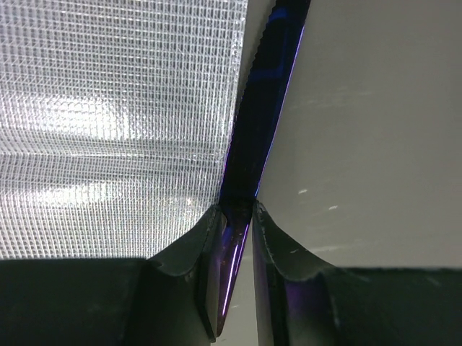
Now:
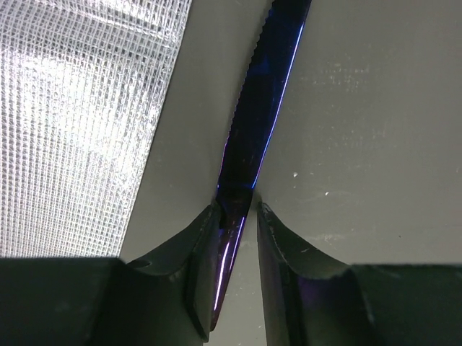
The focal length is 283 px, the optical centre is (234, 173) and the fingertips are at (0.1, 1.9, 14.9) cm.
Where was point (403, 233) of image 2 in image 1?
[404, 243]
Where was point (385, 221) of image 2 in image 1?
[387, 232]
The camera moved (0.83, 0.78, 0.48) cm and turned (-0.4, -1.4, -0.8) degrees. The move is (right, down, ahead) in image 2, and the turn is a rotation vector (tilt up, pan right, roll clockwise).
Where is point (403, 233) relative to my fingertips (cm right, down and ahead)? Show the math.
In image 1: (404, 243)
Lens distortion: small
Corrected for the turn = (404, 243) rotated by (0.4, 1.4, 0.8) degrees = (412, 244)
Shift in y = 244 - 233 = 11 px
Pixels from centre = 244 - 173 = 71 px
Depth = (focal length * move down - pixels from centre * move ahead) / shift = (283 * 0.78 - 71 * 0.48) / 11 = (220.74 - 34.08) / 11 = 186.66 / 11 = 17.0 cm
Right of the camera: about 10.3 cm
Down from the camera: about 3.7 cm
Offset = (right, down, depth) - fingertips = (10.3, 3.7, 17.0) - (0.1, 1.9, 14.9) = (10.2, 1.8, 2.1) cm
Would closing now pinch that exact spot? no
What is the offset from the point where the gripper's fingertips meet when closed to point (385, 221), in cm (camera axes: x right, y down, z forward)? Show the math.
In image 1: (387, 232)
Lens distortion: small
Corrected for the turn = (387, 232) rotated by (0.4, 1.4, 0.8) degrees = (395, 233)
Shift in y = 233 - 221 = 12 px
Pixels from centre = 233 - 173 = 60 px
Depth = (focal length * move down - pixels from centre * move ahead) / shift = (283 * 0.78 - 60 * 0.48) / 12 = (220.74 - 28.8) / 12 = 191.94 / 12 = 16.0 cm
Right of the camera = (x - centre x) * depth / focal length = (385 - 234) * 16.0 / 283 = 8.5 cm
Down from the camera = (y - centre y) * depth / focal length = (221 - 173) * 16.0 / 283 = 2.7 cm
Offset = (right, down, depth) - fingertips = (8.5, 2.7, 16.0) - (0.1, 1.9, 14.9) = (8.4, 0.8, 1.1) cm
Would closing now pinch that exact spot? no
